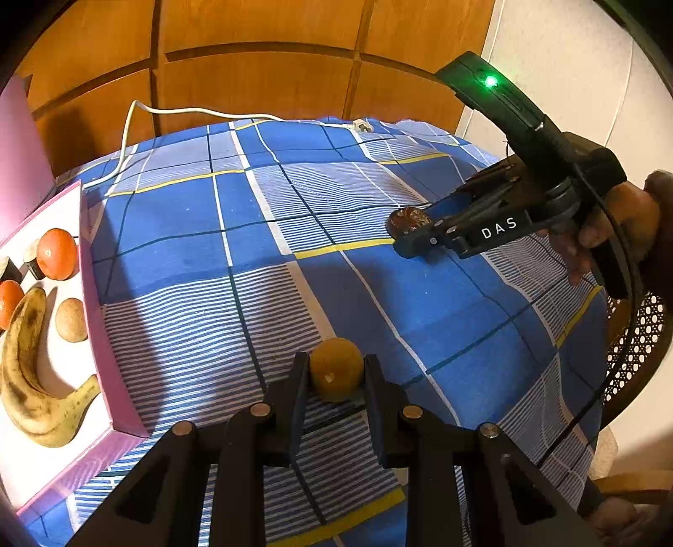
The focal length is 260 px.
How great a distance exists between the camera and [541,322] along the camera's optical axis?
16.9 cm

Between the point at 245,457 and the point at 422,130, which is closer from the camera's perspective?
the point at 245,457

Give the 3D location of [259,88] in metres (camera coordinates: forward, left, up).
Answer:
(0.352, 0.140, 0.380)

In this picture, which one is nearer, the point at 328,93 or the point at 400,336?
the point at 400,336

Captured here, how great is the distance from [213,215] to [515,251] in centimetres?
30.9

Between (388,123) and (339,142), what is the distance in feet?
0.980

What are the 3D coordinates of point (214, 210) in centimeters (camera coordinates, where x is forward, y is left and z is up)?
(20.0, 10.5, 7.2)

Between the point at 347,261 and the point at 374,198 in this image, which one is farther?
the point at 374,198

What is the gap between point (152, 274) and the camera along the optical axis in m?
0.145

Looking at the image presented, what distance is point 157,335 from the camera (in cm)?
11.9

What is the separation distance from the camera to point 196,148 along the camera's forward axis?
0.942 feet

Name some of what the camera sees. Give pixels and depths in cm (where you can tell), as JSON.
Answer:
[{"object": "pink tray", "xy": [96, 312]}, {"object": "tan round fruit", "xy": [71, 319]}, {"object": "small yellow-orange fruit", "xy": [337, 372], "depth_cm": 10.7}, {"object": "dark fruit", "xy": [407, 219], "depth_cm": 19.8}, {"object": "wicker chair", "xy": [639, 338]}, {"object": "spotted banana", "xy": [25, 370]}]

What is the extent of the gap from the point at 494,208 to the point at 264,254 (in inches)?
5.86

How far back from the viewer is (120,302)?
125mm

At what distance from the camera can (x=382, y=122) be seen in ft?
1.652

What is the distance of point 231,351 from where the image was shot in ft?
0.402

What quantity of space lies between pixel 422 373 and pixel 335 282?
78mm

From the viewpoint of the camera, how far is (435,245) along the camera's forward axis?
0.170 m
